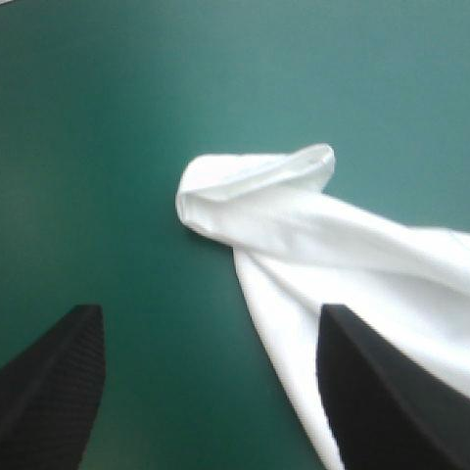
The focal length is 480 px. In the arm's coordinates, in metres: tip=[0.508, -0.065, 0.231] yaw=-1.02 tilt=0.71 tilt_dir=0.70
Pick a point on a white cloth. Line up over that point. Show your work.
White cloth: pixel (442, 291)
Where the gripper would land: (250, 361)
Offset right in the image ≈ 0.104 m
Offset up in the image ≈ 0.034 m
Image right, in the arm's axes = (cos(yaw), sin(yaw)) = (cos(-1.02), sin(-1.02)) = (0.523, -0.852)
Image up, in the arm's axes = (-sin(yaw), cos(yaw)) = (0.852, 0.523)
Move = offset right × image right + offset up × image up = 0.104 × (0.523, -0.852) + 0.034 × (0.852, 0.523) = (0.083, -0.071) m
Target = tip + move = (0.508, -0.065) + (0.083, -0.071) = (0.591, -0.136) m
Length of the move = √(0.083² + (-0.071)²) = 0.109 m
Lined up before moving (within 0.02 m)? 0.109 ≥ 0.02, so no
